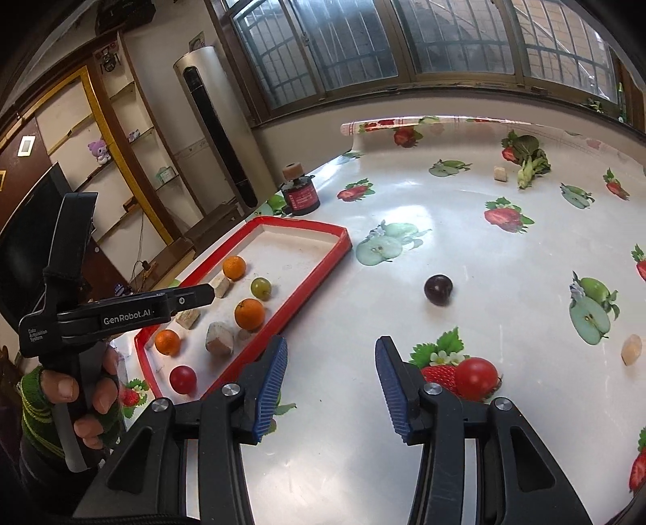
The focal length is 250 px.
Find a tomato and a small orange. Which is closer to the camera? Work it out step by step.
Tomato: at (476, 376), depth ≈ 14.0 cm
Small orange: at (250, 312), depth ≈ 25.4 cm
Compare the depths: 14.0 < 25.4
Answer: tomato
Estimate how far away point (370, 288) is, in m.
0.26
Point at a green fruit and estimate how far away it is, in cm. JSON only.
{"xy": [261, 286], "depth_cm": 28.6}
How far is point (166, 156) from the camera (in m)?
1.48
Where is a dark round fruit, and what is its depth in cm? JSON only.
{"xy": [438, 288], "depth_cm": 20.9}
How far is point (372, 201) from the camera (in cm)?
39.4
